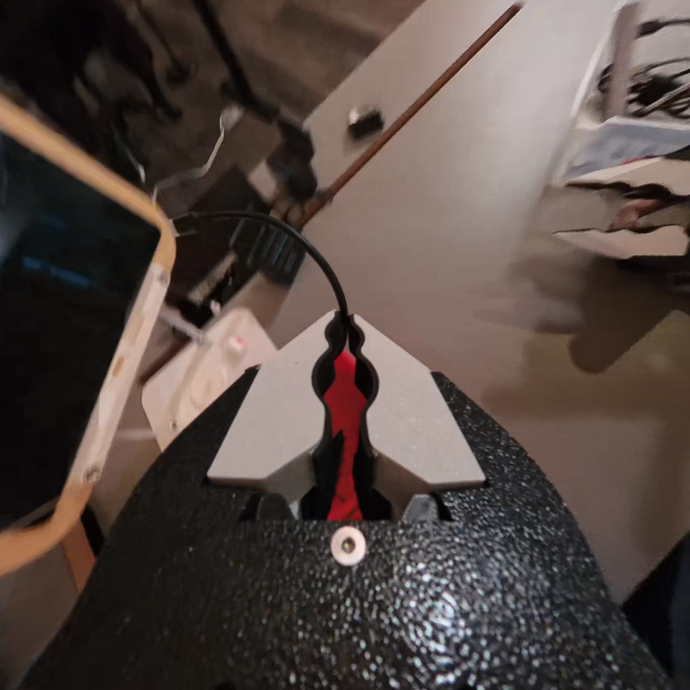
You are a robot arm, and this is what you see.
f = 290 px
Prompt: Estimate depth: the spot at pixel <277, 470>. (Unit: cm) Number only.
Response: 6.5

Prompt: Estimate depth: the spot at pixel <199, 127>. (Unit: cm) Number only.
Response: 178.7

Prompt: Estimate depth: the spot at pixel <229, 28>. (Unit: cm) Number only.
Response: 199.6

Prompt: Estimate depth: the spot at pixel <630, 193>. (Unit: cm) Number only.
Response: 27.9

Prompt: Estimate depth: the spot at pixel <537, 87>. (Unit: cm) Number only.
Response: 44.3

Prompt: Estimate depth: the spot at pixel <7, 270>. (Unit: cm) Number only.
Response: 22.2

